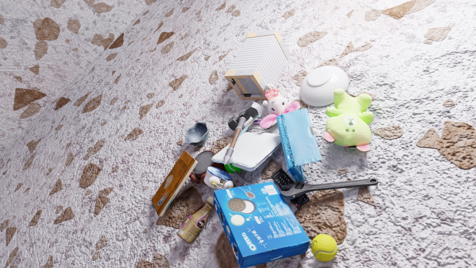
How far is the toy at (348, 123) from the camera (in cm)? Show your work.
Opposite edges: (342, 88), (342, 146)
Real span parallel to the image plane ≈ 17.6 cm
Apparent span = 146 - 88 = 58 px
Focal length ≈ 340 px
Distance from the camera = focal length * real span / apparent span = 340 * 17.6 / 58 = 103.2 cm
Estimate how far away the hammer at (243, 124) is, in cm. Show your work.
Opposite edges: (261, 107), (223, 164)
Real span parallel to the image plane ≈ 23.7 cm
Apparent span = sqrt((261 - 223)^2 + (164 - 107)^2) = 69 px
Distance from the camera = focal length * real span / apparent span = 340 * 23.7 / 69 = 116.8 cm
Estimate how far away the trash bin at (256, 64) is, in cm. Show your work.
Opposite edges: (278, 31), (240, 98)
Real span parallel to the image plane ≈ 31.6 cm
Apparent span = sqrt((278 - 240)^2 + (98 - 31)^2) = 77 px
Distance from the camera = focal length * real span / apparent span = 340 * 31.6 / 77 = 139.5 cm
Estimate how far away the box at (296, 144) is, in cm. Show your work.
Opposite edges: (285, 113), (304, 181)
Real span parallel to the image plane ≈ 22.4 cm
Apparent span = sqrt((304 - 285)^2 + (181 - 113)^2) = 71 px
Distance from the camera = focal length * real span / apparent span = 340 * 22.4 / 71 = 107.3 cm
